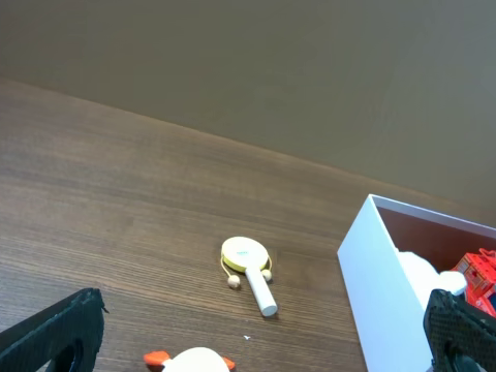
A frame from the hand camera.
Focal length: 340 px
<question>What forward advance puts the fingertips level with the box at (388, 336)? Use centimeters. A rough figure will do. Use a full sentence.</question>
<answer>The box at (388, 336) lies ahead of the gripper tips, along the gripper axis, by 12 cm.</answer>
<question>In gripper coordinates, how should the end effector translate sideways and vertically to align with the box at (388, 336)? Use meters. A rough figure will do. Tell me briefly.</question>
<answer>Move 0.10 m to the right and 0.16 m down.</answer>
